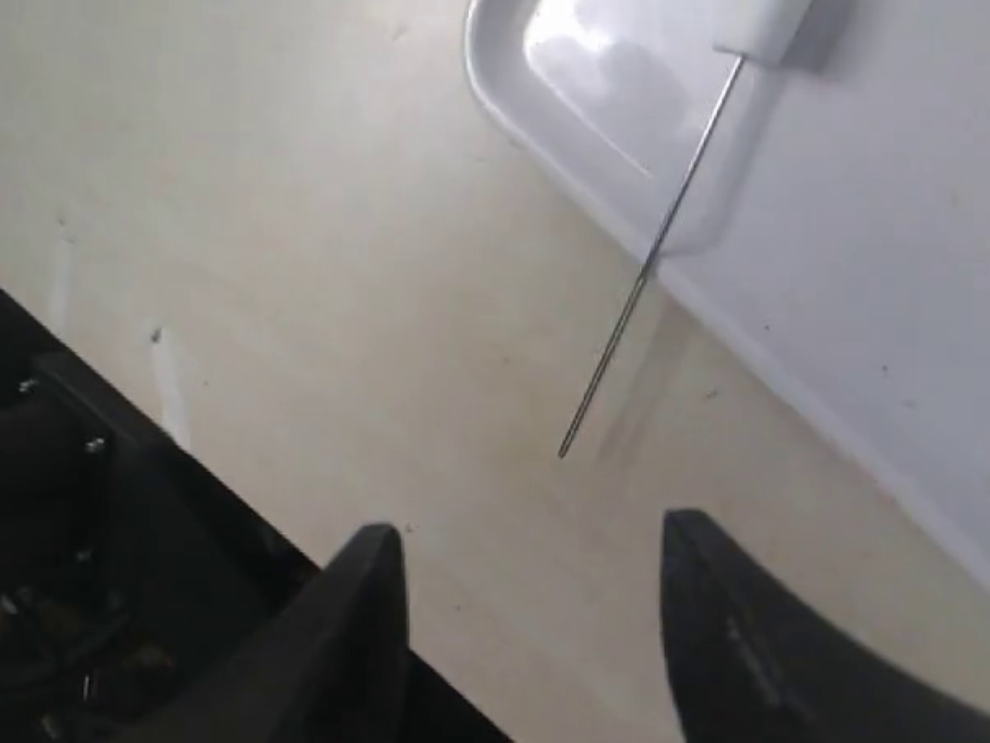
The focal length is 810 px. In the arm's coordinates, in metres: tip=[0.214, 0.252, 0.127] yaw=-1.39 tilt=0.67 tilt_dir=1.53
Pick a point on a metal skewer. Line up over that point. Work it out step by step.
Metal skewer: pixel (740, 61)
Spot straight below the gripper: (813, 410)
Gap right in the picture ≈ -0.032 m
Gap up in the picture ≈ 0.092 m
Picture right, in the arm's axes = (cos(yaw), sin(yaw)) = (cos(-1.39), sin(-1.39)) = (0.180, -0.984)
Picture up, in the arm's axes = (-sin(yaw), cos(yaw)) = (0.984, 0.180)
Move = gap right × picture right + gap up × picture up = -0.032 × (0.180, -0.984) + 0.092 × (0.984, 0.180) = (0.085, 0.048) m
New position = tip + move = (0.214, 0.252) + (0.085, 0.048) = (0.299, 0.300) m
Distance to move = √(0.085² + 0.048²) = 0.098 m
Lined up before the move (within 0.02 m)? 0.098 ≥ 0.02, so no
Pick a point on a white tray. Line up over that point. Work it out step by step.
White tray: pixel (860, 242)
Spot straight below the gripper: (813, 410)
Gap right in the picture ≈ 0.006 m
Gap up in the picture ≈ 0.046 m
Picture right, in the arm's axes = (cos(yaw), sin(yaw)) = (cos(-1.39), sin(-1.39)) = (0.180, -0.984)
Picture up, in the arm's axes = (-sin(yaw), cos(yaw)) = (0.984, 0.180)
Move = gap right × picture right + gap up × picture up = 0.006 × (0.180, -0.984) + 0.046 × (0.984, 0.180) = (0.046, 0.002) m
New position = tip + move = (0.214, 0.252) + (0.046, 0.002) = (0.260, 0.254) m
Distance to move = √(0.046² + 0.002²) = 0.046 m
Lined up before the move (within 0.02 m)? 0.046 ≥ 0.02, so no
